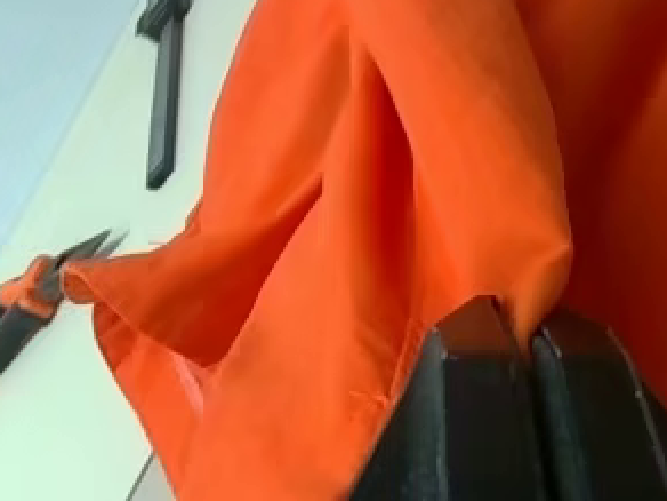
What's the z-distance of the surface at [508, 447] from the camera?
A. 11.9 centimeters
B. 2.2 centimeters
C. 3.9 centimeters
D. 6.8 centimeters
D
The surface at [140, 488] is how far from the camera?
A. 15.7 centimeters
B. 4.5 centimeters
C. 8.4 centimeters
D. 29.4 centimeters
D
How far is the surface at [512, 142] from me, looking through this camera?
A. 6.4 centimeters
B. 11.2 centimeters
B
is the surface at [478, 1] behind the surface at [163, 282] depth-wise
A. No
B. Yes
A
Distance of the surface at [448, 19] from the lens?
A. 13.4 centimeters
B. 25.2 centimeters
A
